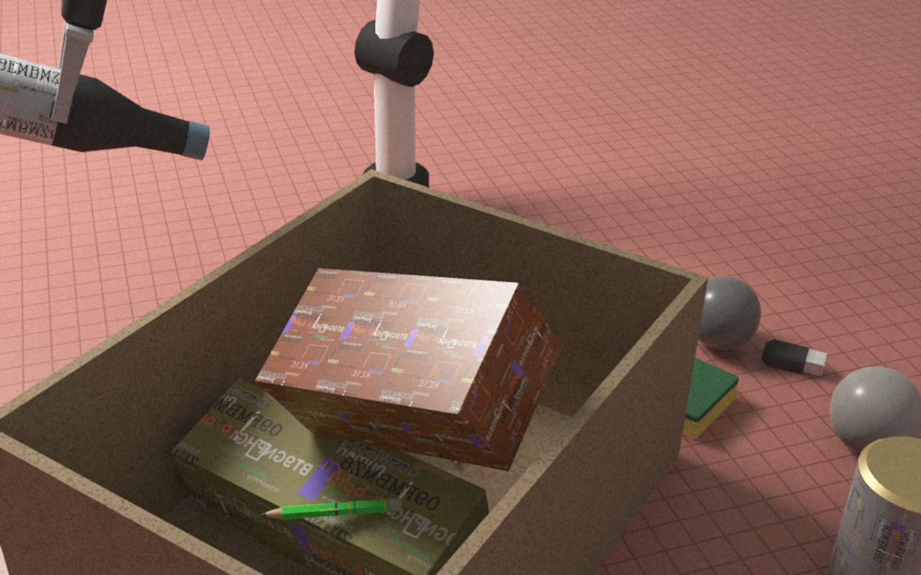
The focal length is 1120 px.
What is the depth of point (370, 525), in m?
0.72
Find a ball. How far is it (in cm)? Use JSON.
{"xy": [729, 313], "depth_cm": 98.1}
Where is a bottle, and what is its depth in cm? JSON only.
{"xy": [89, 115], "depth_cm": 86.0}
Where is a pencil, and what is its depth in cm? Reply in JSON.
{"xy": [336, 509], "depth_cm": 71.7}
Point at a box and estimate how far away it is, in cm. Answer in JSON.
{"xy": [307, 468], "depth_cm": 76.0}
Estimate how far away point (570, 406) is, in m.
0.93
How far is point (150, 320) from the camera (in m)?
0.75
